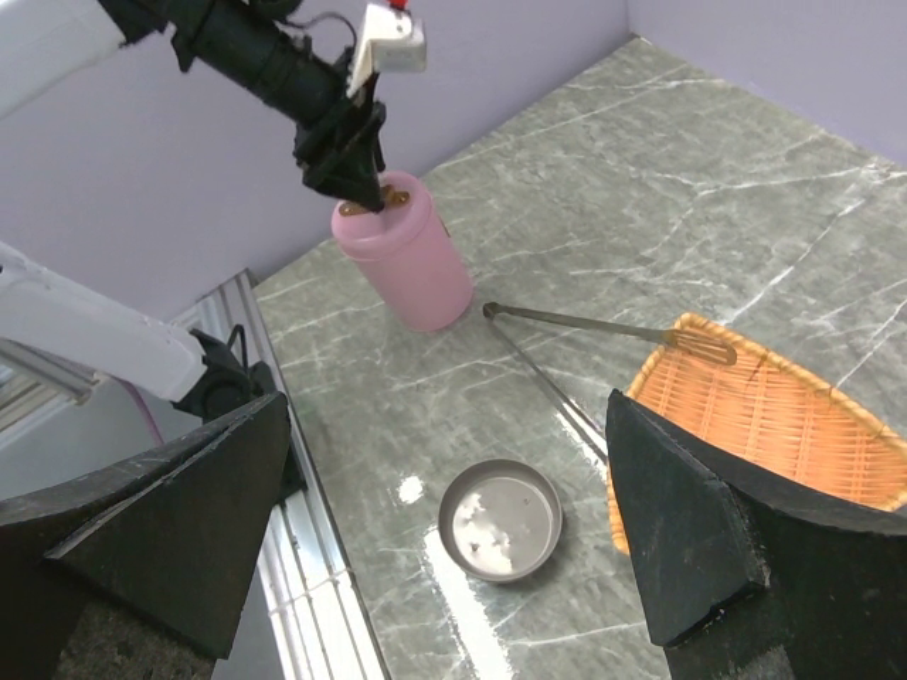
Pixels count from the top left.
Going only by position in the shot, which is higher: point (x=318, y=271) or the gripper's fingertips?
point (x=318, y=271)
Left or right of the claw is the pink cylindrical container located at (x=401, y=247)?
left
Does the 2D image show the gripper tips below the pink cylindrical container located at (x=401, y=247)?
yes
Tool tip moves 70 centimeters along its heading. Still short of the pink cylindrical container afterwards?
no
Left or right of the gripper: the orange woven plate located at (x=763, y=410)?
right
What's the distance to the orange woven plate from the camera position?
48.4 centimeters
